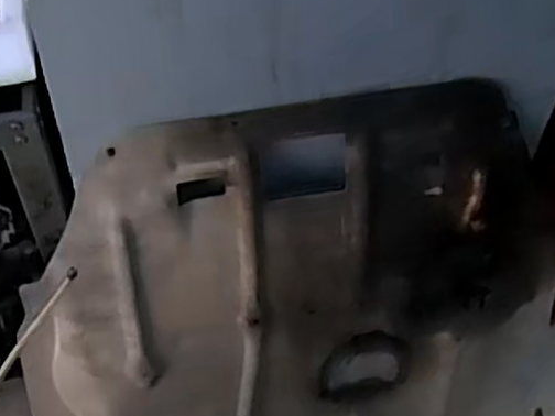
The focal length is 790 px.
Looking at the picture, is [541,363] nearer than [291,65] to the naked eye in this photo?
No

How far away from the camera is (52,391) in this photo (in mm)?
1159

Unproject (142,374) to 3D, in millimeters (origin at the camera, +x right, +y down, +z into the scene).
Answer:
(-193, 238, 1129)

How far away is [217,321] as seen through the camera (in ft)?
3.917

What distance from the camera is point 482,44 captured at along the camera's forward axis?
0.944 metres

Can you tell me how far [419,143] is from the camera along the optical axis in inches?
40.50

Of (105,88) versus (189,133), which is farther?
(189,133)

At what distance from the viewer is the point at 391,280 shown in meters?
1.155

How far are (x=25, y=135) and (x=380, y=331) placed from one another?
61.3 centimetres

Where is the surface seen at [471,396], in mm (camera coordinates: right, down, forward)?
(326, 317, 1364)

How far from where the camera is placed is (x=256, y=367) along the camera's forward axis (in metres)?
1.193

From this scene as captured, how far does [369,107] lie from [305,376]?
48.3 centimetres

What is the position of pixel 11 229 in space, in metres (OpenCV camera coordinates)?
(-0.372, 0.030, 1.091)

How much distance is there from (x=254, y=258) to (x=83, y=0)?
435mm

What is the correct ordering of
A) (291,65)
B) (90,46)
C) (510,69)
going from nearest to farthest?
(90,46) < (291,65) < (510,69)

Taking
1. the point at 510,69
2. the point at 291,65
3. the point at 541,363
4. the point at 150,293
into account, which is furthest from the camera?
the point at 541,363

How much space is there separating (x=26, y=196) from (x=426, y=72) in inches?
20.39

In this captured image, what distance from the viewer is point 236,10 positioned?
2.696ft

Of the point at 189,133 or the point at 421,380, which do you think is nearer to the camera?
the point at 189,133

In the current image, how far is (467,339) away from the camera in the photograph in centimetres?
126.7

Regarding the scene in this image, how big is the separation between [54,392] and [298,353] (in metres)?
0.370

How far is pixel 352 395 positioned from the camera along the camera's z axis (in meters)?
1.323

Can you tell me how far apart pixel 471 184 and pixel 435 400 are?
43.7 centimetres
